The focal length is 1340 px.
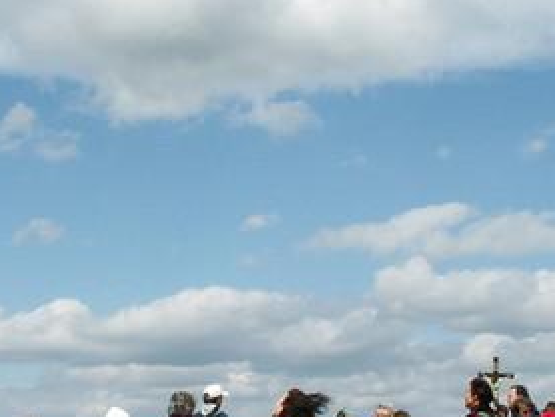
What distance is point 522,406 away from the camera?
15082 mm

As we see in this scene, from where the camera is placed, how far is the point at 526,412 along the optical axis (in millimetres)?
15065

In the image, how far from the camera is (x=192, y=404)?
1240cm

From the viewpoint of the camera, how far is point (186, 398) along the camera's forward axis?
12305mm
